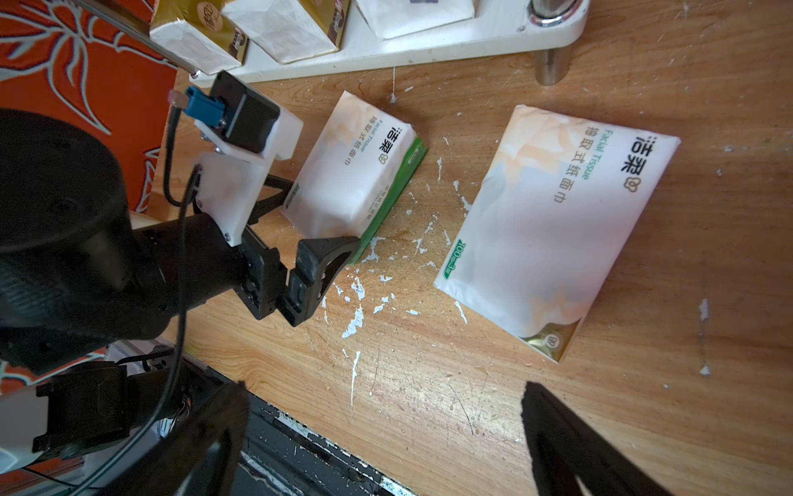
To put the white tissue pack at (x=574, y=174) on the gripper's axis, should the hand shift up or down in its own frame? Up
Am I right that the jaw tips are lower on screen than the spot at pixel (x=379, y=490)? No
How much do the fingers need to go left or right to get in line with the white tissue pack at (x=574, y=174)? Right by 11.1 centimetres
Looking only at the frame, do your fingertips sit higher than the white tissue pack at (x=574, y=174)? No
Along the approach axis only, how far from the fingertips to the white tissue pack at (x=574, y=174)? 10.5 centimetres
